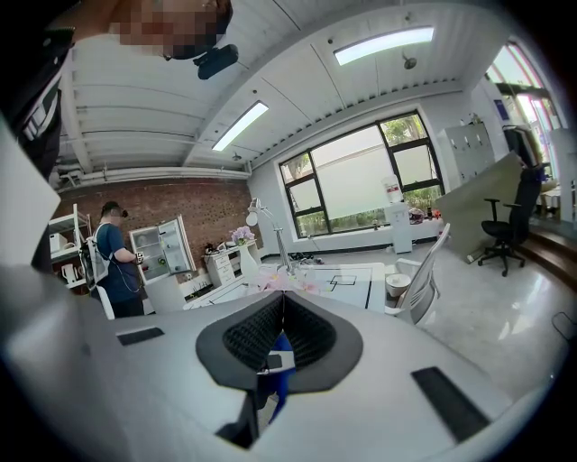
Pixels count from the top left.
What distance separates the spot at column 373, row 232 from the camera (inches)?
The spot at column 373, row 232 sits about 95.9 in away.
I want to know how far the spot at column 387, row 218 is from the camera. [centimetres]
It's 247.3 cm away.
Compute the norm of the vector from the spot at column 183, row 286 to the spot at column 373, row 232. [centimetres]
The distance is about 392.1 cm.
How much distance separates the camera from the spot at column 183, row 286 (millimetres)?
About 2178 mm from the camera.
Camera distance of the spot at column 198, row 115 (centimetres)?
The depth is 150.7 cm.
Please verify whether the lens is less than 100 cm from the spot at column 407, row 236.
No
